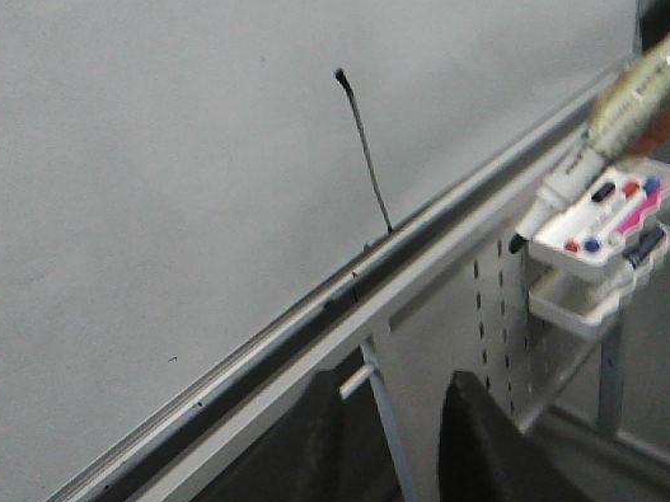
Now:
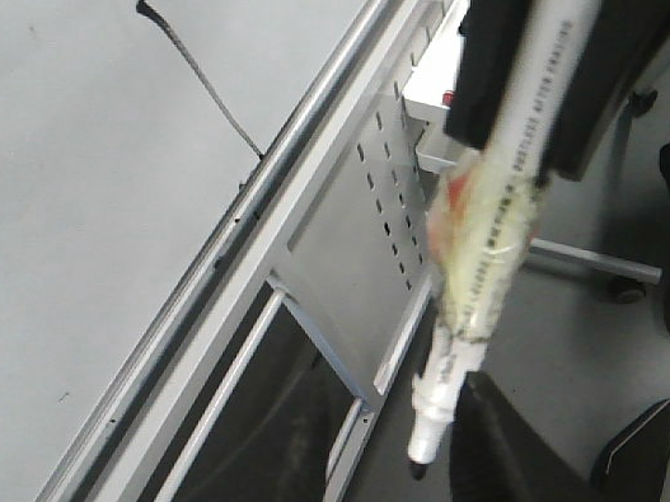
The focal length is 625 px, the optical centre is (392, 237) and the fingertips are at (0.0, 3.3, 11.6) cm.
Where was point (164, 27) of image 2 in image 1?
[350, 95]
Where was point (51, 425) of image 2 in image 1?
[155, 378]
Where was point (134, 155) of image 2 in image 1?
[295, 177]
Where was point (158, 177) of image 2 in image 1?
[306, 203]
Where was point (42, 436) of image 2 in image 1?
[145, 384]
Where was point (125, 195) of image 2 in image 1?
[279, 205]
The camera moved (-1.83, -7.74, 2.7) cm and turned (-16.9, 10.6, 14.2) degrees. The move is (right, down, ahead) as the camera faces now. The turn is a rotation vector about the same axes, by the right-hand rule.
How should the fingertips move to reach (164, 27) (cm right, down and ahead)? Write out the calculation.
Match in image 1: (350, 95)
Lens distortion: small
Without the rotation = (350, 95) rotated by (16.9, -10.6, -14.2) degrees = (154, -94)
Shift in y = -94 - 27 = -121 px
Pixels from centre = -94 - 237 = -331 px
Depth = (focal length · move down - pixels from centre · move ahead) / shift = (625 · (-7.74) - (-331) · 2.7) / (-121) = (-4837.5 - (-893.7)) / (-121) = -3943.8 / (-121) = 32.6 cm
Right of the camera = (x - centre x) · depth / focal length = (164 - 392) · 32.6 / 625 = -11.9 cm
Down from the camera = (y - centre y) · depth / focal length = (27 - 237) · 32.6 / 625 = -11.0 cm
From the fingertips = (right, down, depth) - fingertips = (-11.9, -11.0, 32.6) - (0.0, 3.3, 11.6) = (-11.9, -14.3, 21.0) cm
Would closing now pinch that exact spot? no
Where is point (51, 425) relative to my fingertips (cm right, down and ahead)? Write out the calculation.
Match in image 1: (155, 378)
Lens distortion: small
Without the rotation = (155, 378) rotated by (16.9, -10.6, -14.2) degrees = (46, 268)
Shift in y = 268 - 425 = -157 px
Pixels from centre = 268 - 237 = 31 px
Depth = (focal length · move down - pixels from centre · move ahead) / shift = (625 · (-7.74) - 31 · 2.7) / (-157) = (-4837.5 - 83.7) / (-157) = -4921.2 / (-157) = 31.3 cm
Right of the camera ≈ -16.9 cm
Down from the camera ≈ 9.3 cm
From the fingertips = (right, down, depth) - fingertips = (-16.9, 9.3, 31.3) - (0.0, 3.3, 11.6) = (-16.9, 6.0, 19.7) cm
Would closing now pinch that exact spot? no
